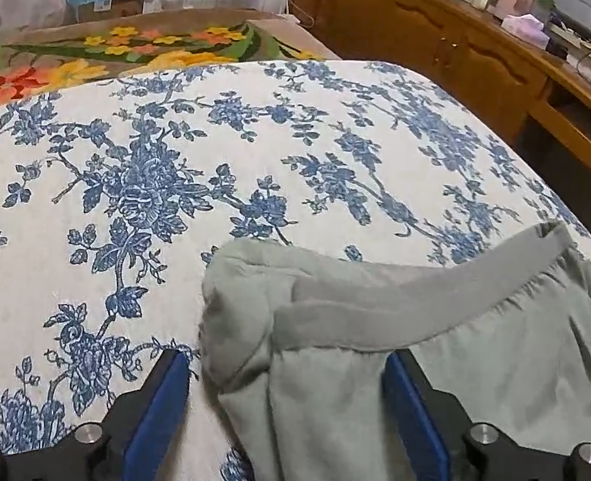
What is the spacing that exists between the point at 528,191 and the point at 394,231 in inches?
6.01

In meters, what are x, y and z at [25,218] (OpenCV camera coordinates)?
(-0.127, -0.012, 0.153)

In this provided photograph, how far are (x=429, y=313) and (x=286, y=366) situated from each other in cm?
6.4

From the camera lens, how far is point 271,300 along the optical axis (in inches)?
4.99

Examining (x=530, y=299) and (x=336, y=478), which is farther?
(x=530, y=299)

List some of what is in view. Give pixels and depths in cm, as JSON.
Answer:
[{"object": "blue-flowered bedcover", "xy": [43, 216], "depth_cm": 15.6}, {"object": "cluttered wooden dresser", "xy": [485, 45], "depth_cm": 108.1}, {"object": "grey waistband", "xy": [422, 295], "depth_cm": 14.9}]

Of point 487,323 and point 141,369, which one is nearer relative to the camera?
point 141,369

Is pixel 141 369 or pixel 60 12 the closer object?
pixel 141 369

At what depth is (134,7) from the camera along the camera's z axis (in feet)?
4.334

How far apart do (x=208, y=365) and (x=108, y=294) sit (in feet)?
0.179

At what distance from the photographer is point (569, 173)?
1.152 m

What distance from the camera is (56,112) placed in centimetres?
21.0

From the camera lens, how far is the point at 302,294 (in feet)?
0.434

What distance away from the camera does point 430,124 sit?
0.966 feet

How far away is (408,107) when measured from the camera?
306 mm

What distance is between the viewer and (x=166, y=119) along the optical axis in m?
0.220

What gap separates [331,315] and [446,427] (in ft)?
0.187

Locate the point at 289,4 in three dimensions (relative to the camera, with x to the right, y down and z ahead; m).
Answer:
(-0.024, -1.280, 1.846)
